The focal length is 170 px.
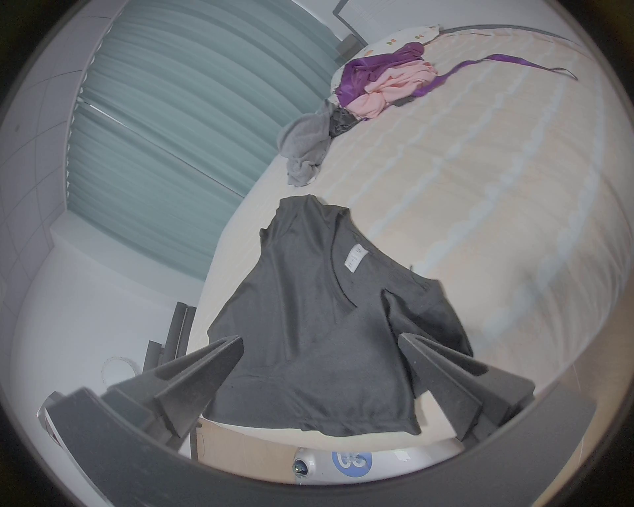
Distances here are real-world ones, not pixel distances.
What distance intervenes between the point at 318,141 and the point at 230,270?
545 millimetres

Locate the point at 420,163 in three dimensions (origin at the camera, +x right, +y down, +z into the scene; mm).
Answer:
(135, -117, 186)

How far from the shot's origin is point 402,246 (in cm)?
16.6

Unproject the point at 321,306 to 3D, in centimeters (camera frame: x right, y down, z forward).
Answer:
(0.6, 6.6, 20.8)

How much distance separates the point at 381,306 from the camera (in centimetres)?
14.2

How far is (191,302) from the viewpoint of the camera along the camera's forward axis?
2084mm

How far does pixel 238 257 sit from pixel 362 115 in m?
0.602

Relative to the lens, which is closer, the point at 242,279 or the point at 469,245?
the point at 469,245

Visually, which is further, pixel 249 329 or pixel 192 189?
pixel 192 189

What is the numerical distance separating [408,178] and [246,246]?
0.539 metres

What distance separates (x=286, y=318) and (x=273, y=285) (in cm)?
9.4

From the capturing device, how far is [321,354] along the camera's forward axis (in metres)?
0.168

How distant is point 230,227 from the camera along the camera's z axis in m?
1.169

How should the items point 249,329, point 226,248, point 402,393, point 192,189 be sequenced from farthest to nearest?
point 192,189, point 226,248, point 249,329, point 402,393

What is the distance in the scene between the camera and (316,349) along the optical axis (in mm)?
176

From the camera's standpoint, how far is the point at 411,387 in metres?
0.098

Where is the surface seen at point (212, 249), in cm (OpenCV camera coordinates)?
(-136.0, -5.1, 202.3)

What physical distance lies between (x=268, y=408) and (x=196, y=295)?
105.24 inches

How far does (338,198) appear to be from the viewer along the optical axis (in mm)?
288

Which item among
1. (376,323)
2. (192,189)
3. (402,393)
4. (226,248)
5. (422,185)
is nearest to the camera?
(402,393)

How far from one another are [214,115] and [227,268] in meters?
1.362

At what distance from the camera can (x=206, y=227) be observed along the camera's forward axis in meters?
1.782

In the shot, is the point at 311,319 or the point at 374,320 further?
the point at 311,319
